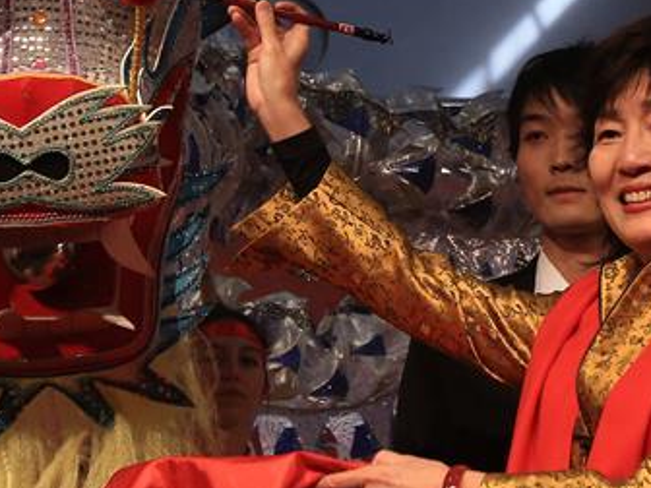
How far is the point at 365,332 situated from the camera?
3.28 meters

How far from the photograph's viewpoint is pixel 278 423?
10.8ft

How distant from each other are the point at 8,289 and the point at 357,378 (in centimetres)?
103

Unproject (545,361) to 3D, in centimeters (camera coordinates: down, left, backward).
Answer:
(12, -22, -206)

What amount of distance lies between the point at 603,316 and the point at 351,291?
1.52 feet

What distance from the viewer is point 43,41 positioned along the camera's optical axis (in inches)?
89.2

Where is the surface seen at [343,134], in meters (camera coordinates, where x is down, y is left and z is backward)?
(-0.17, -0.03, -3.26)

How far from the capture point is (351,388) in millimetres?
3253

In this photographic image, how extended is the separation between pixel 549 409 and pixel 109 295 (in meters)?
0.58

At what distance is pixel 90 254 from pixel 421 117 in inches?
41.8

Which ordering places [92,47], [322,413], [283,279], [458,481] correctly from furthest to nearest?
[283,279], [322,413], [92,47], [458,481]

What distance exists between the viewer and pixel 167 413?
2.48 metres

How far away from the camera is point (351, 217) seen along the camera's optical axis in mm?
2332

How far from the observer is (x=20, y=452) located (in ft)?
7.99

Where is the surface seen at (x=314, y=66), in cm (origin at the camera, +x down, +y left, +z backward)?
(-63, 4, -735)

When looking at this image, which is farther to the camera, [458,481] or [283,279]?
[283,279]

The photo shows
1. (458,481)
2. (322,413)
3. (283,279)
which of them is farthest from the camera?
(283,279)

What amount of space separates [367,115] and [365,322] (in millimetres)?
330

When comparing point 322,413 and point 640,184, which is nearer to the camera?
point 640,184

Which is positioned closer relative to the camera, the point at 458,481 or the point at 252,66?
the point at 458,481

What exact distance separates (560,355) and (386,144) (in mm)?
1251

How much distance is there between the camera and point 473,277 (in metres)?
2.45

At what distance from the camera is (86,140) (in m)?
2.17
